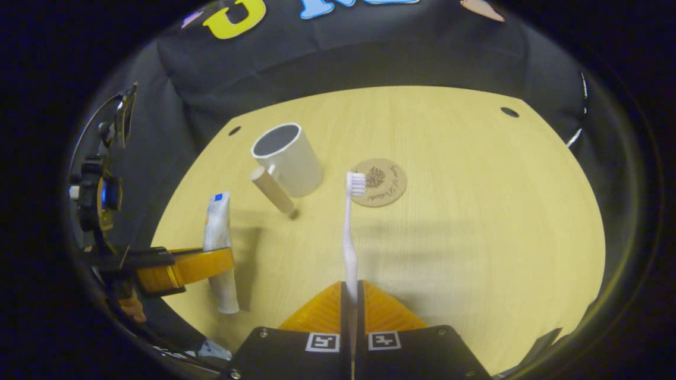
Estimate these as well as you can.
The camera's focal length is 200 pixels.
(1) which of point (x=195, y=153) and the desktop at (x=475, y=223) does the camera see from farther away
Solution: point (x=195, y=153)
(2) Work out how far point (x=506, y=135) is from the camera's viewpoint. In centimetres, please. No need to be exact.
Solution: 26 centimetres
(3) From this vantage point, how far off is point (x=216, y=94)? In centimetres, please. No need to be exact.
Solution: 64 centimetres
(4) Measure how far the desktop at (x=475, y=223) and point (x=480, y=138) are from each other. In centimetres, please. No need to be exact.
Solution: 20 centimetres
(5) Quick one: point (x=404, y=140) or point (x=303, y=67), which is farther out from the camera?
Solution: point (x=303, y=67)
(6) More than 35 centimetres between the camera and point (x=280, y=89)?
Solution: yes
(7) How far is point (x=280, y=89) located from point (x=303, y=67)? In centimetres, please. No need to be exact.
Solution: 14 centimetres
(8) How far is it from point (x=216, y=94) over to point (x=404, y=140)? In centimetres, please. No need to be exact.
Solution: 85 centimetres
